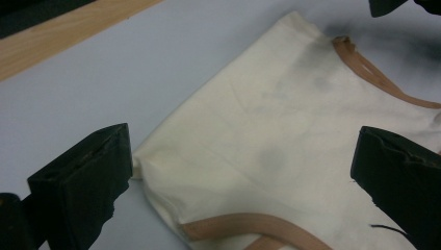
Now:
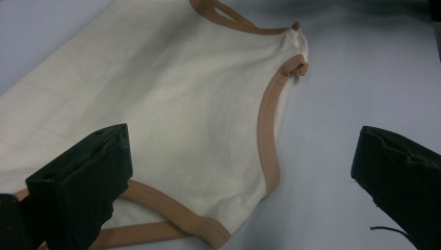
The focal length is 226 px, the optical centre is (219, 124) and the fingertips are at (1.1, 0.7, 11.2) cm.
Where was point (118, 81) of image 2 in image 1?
[275, 117]
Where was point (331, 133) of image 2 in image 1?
out of view
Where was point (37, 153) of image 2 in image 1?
[208, 174]
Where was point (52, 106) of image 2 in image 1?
[217, 128]
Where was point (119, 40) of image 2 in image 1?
[271, 72]
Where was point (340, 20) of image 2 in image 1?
out of view
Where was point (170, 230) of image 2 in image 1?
out of view
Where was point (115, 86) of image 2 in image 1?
[274, 123]
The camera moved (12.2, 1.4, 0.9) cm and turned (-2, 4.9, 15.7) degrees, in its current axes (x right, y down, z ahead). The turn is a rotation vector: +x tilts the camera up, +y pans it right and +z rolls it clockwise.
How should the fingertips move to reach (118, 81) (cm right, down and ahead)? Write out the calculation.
Same point in image 1: (275, 117)
Lens distortion: small
Corrected for the turn = (275, 117) rotated by (2, -4.9, -15.7) degrees = (250, 97)
Parallax in x = 250 − 118 = 132 px
Pixels from centre = 250 − 219 = 31 px
Depth = (focal length × move right − pixels from centre × move ahead) / parallax = (226 × 12.2 − 31 × 0.9) / 132 = (2757.2 − 27.9) / 132 = 2729.3 / 132 = 20.7 cm
Right of the camera ≈ -9.4 cm
Down from the camera ≈ -4.0 cm
From the fingertips = (right, down, depth) − fingertips = (-9.4, -4.0, 20.7) − (1.1, 0.7, 11.2) = (-10.5, -4.7, 9.5) cm
Between the fingers? no
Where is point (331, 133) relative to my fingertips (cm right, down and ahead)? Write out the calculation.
Same point in image 1: out of view, so can't triangulate
Estimated depth ≈ 17.3 cm
Right of the camera = (x − centre x) × depth / focal length = (331 − 219) × 17.3 / 226 = 8.6 cm
Down from the camera = (y − centre y) × depth / focal length = (133 − 124) × 17.3 / 226 = 0.7 cm
From the fingertips = (right, down, depth) − fingertips = (8.6, 0.7, 17.3) − (1.1, 0.7, 11.2) = (7.5, 0.0, 6.1) cm
Between the fingers? no
